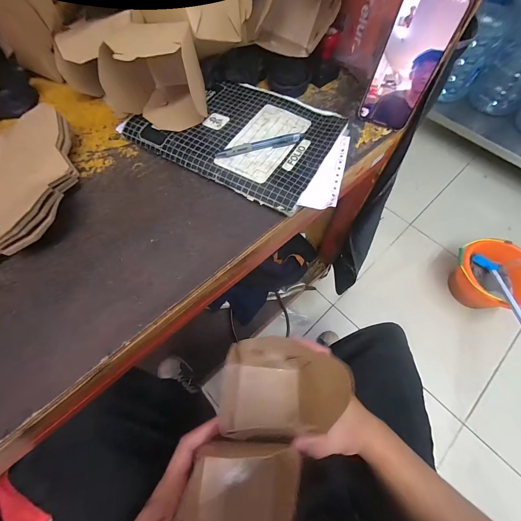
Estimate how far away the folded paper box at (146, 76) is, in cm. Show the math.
Edge pixels: (98, 76), (202, 76)
Actual size ≈ 15.5 cm
Apparent size = 202 - 98 = 104 px
Focal length ≈ 260 px
Distance from the camera = focal length * actual size / apparent size = 260 * 15.5 / 104 = 38.8 cm
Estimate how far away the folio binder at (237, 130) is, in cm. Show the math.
Edge pixels: (121, 122), (301, 197)
Actual size ≈ 31.0 cm
Apparent size = sqrt((301 - 121)^2 + (197 - 122)^2) = 195 px
Distance from the camera = focal length * actual size / apparent size = 260 * 31.0 / 195 = 41.3 cm
